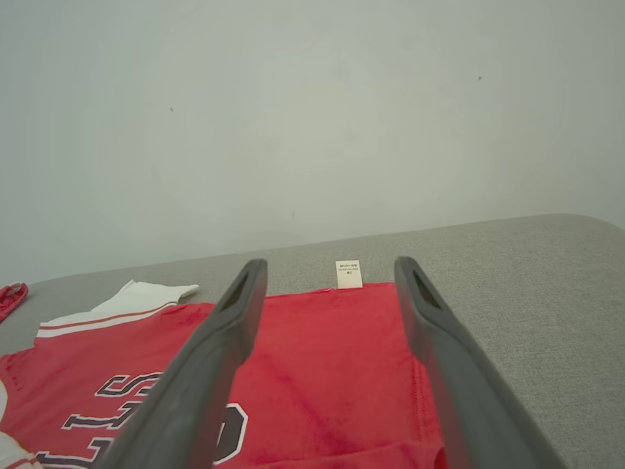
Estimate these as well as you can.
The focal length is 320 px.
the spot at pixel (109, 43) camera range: 618mm
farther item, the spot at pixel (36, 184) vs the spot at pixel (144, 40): the spot at pixel (36, 184)
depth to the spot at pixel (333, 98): 581mm
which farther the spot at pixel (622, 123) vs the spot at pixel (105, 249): the spot at pixel (105, 249)
